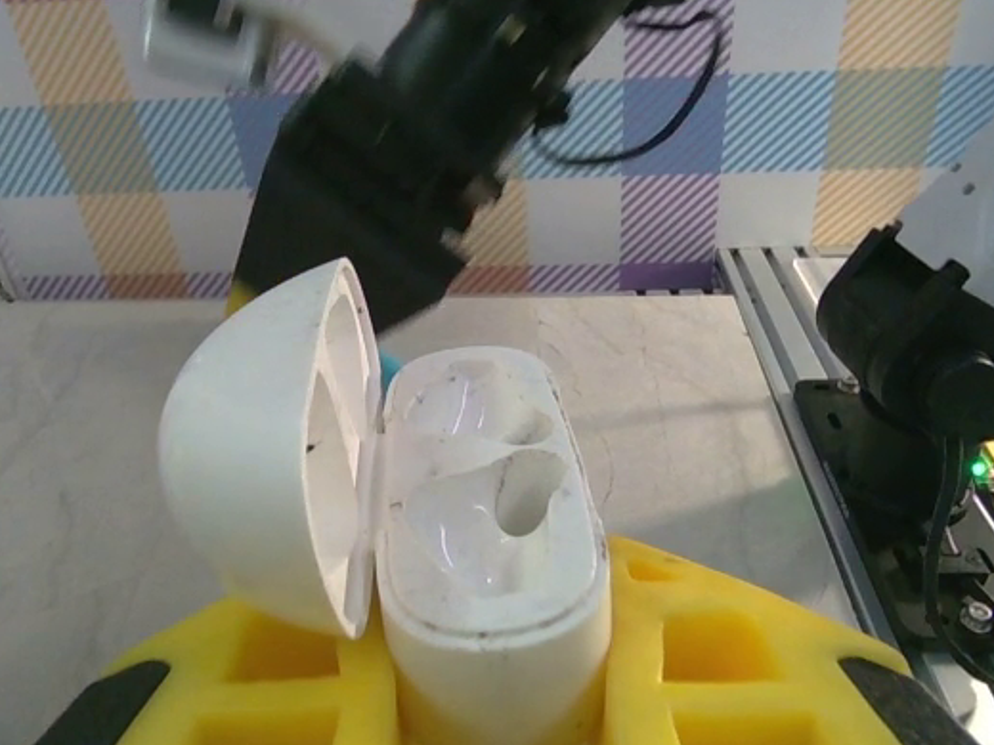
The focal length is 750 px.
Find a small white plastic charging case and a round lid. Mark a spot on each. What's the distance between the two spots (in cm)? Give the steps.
Small white plastic charging case: pixel (461, 495), depth ≈ 6.9 cm
Round lid: pixel (266, 430), depth ≈ 5.8 cm
Gap across the image ≈ 1.7 cm
Depth gap = 6.9 - 5.8 = 1.1 cm
Total distance = √(gap across the image² + depth gap²) = √(1.7² + 1.1²) = 2.0 cm
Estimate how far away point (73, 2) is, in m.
0.634
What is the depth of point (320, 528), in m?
0.060
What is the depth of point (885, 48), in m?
0.612
